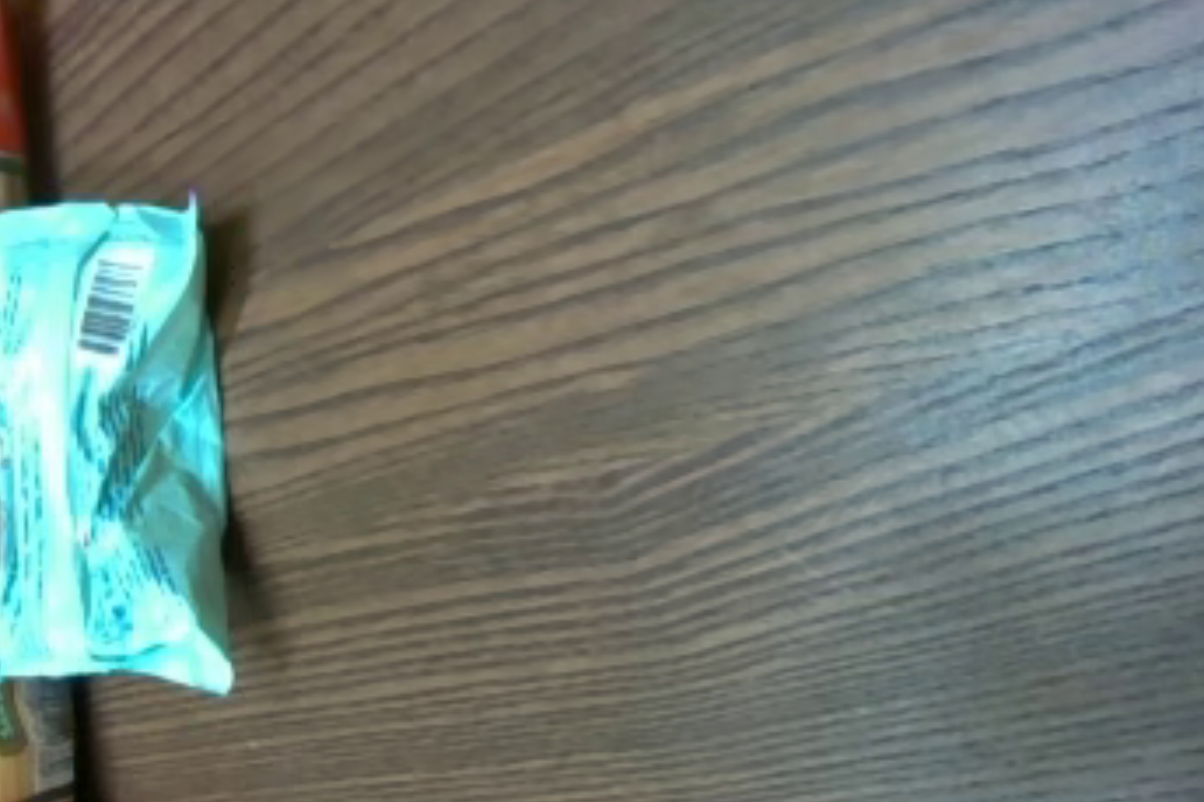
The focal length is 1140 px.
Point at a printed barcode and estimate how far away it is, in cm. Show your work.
Pixel: (120, 267)
Edges: (97, 351), (127, 246)
Span in the image = sqrt((127 - 97)^2 + (351 - 246)^2) = 109 px
Real span: about 2.7 cm
Depth = focal length * real span / span in the image = 1140 * 2.7 / 109 = 28.2 cm
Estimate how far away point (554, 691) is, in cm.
26.3
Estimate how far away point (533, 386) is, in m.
0.257
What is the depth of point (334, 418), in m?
0.285
